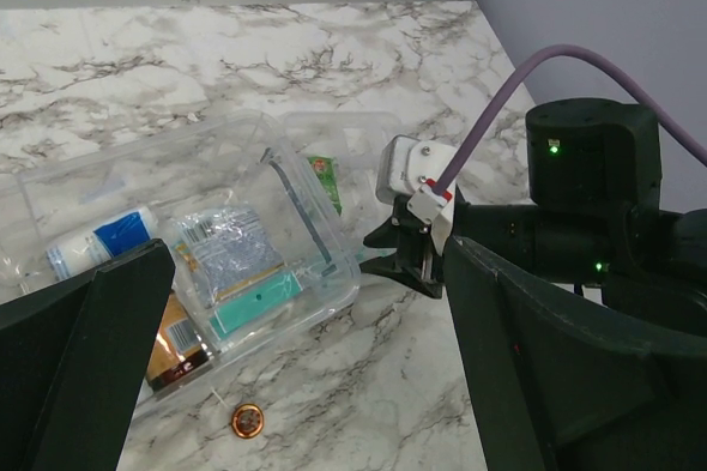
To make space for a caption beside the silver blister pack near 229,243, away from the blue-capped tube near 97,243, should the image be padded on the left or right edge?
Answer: right
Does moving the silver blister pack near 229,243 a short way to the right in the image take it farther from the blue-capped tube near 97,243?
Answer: yes
